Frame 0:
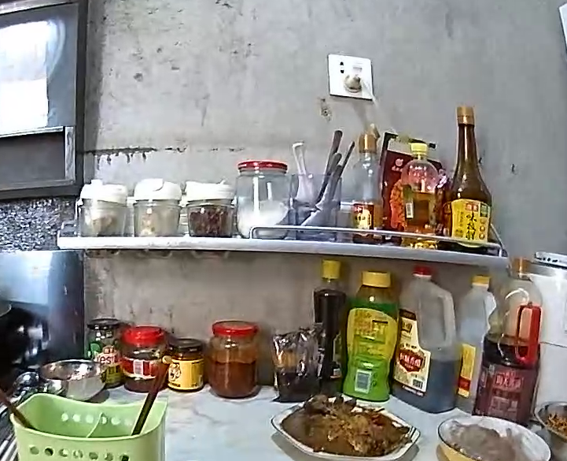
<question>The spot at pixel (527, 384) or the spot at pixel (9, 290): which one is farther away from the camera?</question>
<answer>The spot at pixel (9, 290).</answer>
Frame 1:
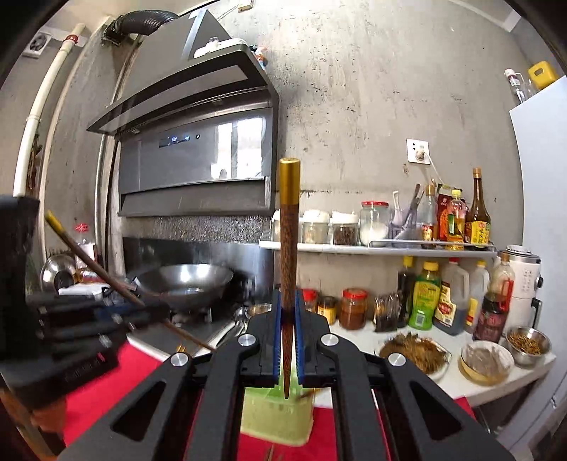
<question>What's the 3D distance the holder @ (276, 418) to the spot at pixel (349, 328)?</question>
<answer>Roughly 486 mm.</answer>
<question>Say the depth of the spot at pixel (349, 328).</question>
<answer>Roughly 679 mm.</answer>
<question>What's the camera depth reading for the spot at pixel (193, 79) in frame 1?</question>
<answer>Roughly 517 mm.</answer>
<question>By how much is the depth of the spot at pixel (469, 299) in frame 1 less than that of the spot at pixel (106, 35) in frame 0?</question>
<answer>367 mm.</answer>
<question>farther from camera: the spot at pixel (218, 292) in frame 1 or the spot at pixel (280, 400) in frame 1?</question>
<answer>The spot at pixel (218, 292) in frame 1.</answer>
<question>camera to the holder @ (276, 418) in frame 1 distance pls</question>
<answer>Roughly 251 mm.</answer>
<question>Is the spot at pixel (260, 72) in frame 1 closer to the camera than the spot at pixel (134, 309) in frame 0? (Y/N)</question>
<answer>Y.</answer>
